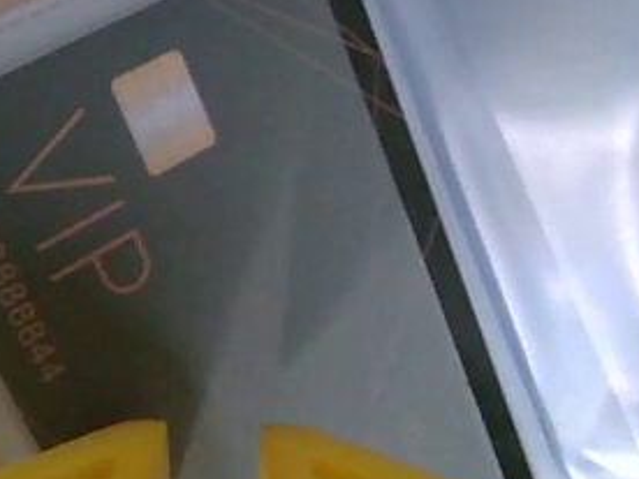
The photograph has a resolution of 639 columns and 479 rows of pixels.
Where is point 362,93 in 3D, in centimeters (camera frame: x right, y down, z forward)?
(0.5, -1.7, 10.8)

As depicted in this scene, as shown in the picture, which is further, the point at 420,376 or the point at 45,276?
the point at 420,376

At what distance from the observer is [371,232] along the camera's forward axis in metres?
0.110

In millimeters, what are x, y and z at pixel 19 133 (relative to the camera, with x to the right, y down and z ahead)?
(-30, -11, 89)

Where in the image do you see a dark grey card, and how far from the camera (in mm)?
(246, 271), 103 mm

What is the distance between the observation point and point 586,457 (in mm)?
131

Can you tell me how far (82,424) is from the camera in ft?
0.316

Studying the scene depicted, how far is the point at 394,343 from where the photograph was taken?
0.374 ft

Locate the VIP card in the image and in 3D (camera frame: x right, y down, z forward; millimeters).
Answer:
(89, 246), at (-24, 1, 94)

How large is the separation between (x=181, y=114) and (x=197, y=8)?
0.038ft

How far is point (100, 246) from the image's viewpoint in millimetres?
94

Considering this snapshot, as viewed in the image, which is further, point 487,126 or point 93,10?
point 487,126

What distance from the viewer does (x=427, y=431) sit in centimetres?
11.8

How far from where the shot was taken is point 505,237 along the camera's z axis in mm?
121

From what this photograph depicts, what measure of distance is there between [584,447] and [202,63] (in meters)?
0.074

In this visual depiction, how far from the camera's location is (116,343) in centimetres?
9.7

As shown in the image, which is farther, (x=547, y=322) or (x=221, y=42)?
(x=547, y=322)
